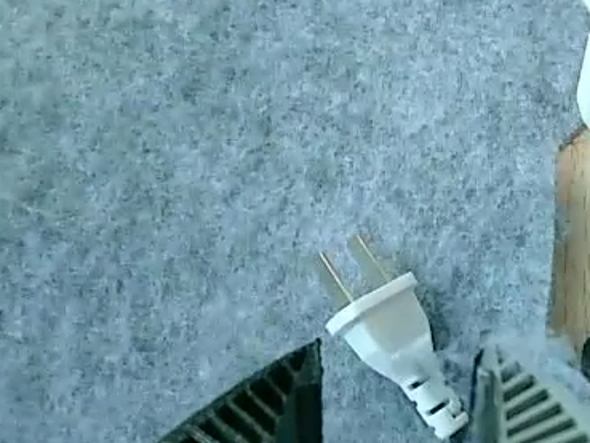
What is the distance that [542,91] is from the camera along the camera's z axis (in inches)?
7.55

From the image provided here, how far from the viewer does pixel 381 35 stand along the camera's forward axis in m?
0.212

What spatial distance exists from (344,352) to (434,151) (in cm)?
5.9

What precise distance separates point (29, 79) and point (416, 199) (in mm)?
131

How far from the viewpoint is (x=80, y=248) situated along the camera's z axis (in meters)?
0.211

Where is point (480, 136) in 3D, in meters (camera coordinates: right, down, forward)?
(0.050, -0.023, 0.191)

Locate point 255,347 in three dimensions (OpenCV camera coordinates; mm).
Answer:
(-10, 33, 186)

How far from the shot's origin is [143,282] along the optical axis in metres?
0.202

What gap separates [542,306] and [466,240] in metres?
0.026

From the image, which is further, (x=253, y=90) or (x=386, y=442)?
(x=253, y=90)

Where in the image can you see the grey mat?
(95, 117)

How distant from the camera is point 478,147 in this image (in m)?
0.190

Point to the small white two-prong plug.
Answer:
(387,331)

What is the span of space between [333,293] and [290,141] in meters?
0.047

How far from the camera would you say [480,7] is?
206 mm

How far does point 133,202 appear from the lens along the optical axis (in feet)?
0.697

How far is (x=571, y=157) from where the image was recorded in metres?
0.187
